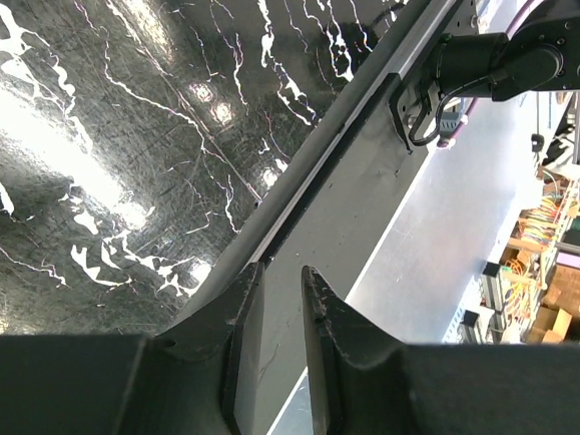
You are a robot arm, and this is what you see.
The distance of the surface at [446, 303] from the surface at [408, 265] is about 0.190 m.
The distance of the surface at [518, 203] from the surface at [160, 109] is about 0.840 m.
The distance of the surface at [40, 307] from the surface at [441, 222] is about 0.487 m.
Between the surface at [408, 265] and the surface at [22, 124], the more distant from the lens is the surface at [408, 265].
